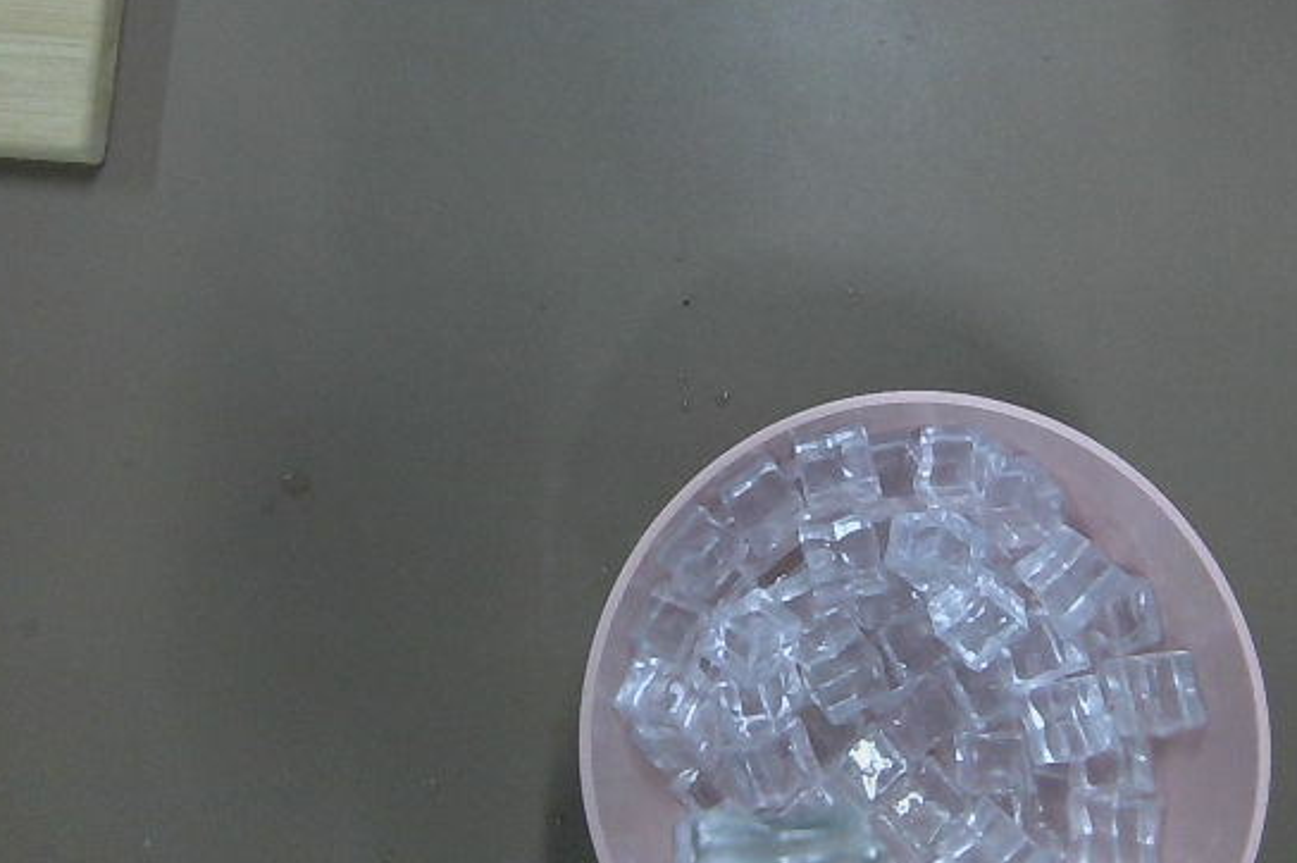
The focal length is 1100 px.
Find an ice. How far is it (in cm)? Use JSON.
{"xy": [1112, 826], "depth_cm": 34.3}
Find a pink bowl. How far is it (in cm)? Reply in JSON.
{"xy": [1212, 773], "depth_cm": 33.1}
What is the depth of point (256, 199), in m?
0.42
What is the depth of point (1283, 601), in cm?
41.6
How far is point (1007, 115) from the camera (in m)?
0.43
